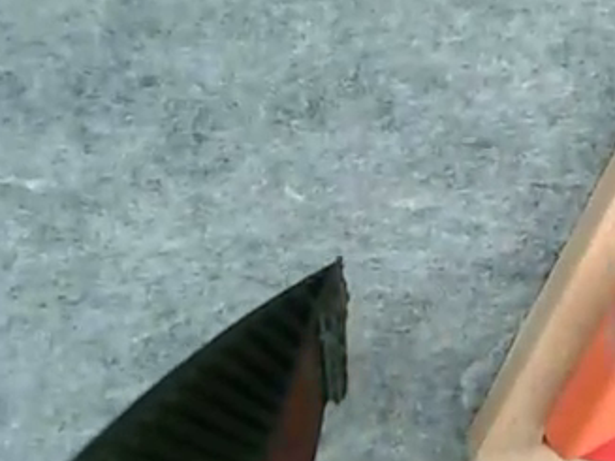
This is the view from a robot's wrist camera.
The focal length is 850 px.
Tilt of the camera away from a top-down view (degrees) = 27
